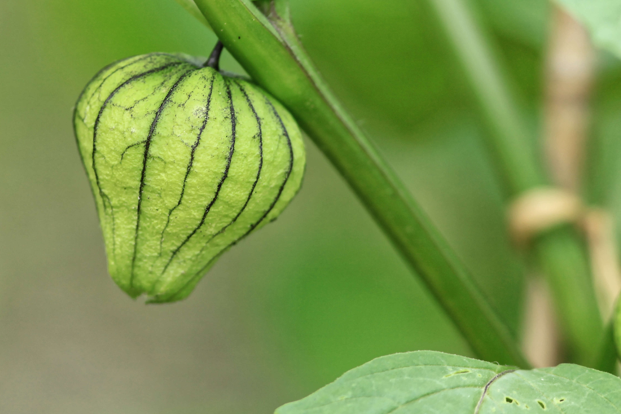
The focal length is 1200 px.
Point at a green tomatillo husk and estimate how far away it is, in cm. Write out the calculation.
Location: (182, 166)
Edges: (158, 301), (218, 46)
Size in pixels = √((218 - 158)² + (301 - 46)²) = 262 px
Actual size ≈ 4.5 cm
Depth = focal length × actual size / size in pixels = 1200 × 4.5 / 262 = 20.6 cm
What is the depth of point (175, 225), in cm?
21.3
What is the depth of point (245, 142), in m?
0.203
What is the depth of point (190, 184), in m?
0.204
